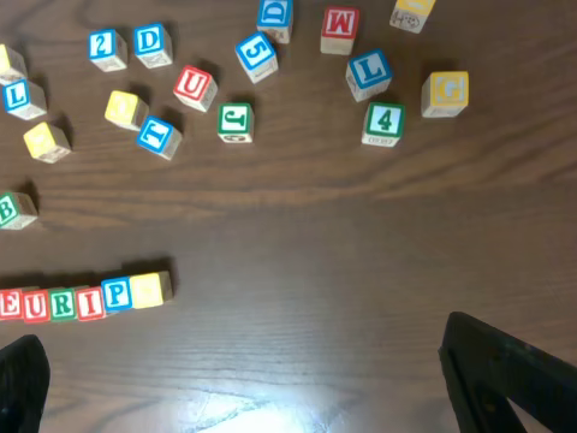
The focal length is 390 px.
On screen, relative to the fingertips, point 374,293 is higher.
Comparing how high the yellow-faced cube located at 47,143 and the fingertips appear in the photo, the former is higher.
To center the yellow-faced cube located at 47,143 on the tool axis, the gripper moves 19 cm left and 3 cm down.
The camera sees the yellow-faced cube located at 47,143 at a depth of 41 cm.
